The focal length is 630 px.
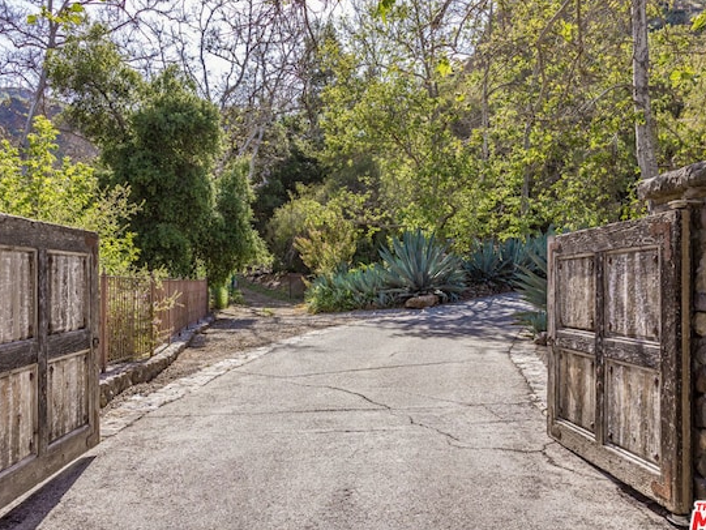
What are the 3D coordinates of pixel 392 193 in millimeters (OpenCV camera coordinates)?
(1486, -2709, 24044)

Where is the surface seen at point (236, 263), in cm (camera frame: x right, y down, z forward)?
(-361, -6, 1947)

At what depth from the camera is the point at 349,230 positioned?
72.0 feet

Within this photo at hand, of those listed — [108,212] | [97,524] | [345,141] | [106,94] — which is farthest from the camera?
[345,141]

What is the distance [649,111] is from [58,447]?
10.4m

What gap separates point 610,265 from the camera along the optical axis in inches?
174

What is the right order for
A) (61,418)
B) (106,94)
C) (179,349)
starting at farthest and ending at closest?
1. (106,94)
2. (179,349)
3. (61,418)

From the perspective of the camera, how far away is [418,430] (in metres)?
5.45

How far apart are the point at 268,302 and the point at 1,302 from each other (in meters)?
24.6

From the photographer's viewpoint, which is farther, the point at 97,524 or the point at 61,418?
the point at 61,418

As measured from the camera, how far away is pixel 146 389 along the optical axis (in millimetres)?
7487

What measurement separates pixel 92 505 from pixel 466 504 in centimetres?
224

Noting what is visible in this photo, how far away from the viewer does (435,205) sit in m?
19.2

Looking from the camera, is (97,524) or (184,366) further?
(184,366)

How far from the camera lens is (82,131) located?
16781 millimetres

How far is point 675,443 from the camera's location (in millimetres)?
3549

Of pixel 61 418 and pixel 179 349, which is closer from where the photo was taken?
pixel 61 418

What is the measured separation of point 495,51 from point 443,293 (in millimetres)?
9139

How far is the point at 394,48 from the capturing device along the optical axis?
62.1 ft

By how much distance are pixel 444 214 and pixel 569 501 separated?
16.0m

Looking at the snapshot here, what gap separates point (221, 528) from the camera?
11.1 ft

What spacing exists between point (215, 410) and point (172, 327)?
5736mm

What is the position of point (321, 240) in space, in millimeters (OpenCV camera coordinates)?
(-1149, -882, 22980)
